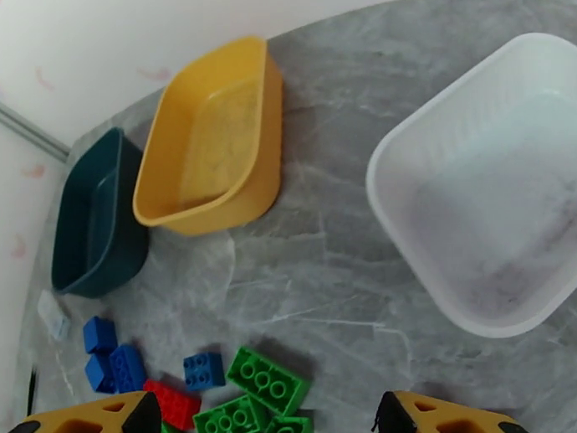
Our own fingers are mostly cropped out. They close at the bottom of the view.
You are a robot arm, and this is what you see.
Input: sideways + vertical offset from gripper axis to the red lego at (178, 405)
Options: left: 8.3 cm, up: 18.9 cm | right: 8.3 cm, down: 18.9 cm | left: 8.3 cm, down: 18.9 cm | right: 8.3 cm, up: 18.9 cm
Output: left: 8.3 cm, down: 18.9 cm
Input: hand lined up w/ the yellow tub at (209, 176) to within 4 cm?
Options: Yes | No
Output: No
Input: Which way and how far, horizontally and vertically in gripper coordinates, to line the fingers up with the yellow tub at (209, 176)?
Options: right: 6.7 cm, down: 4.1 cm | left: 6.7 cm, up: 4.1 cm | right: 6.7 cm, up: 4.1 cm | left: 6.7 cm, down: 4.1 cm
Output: left: 6.7 cm, down: 4.1 cm
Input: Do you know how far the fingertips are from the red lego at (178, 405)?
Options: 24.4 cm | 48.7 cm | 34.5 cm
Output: 24.4 cm
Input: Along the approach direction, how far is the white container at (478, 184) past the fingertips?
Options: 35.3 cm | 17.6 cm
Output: 17.6 cm
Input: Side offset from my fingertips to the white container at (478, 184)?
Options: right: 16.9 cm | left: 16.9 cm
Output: right: 16.9 cm
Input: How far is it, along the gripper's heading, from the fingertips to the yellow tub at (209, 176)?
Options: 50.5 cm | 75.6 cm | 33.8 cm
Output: 33.8 cm
